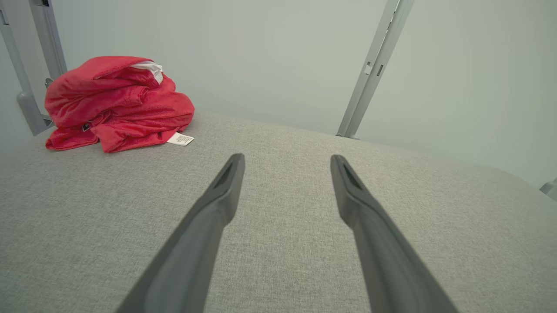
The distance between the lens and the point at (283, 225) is 9 inches.
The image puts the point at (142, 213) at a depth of 9 inches.
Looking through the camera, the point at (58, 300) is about 6 inches away.
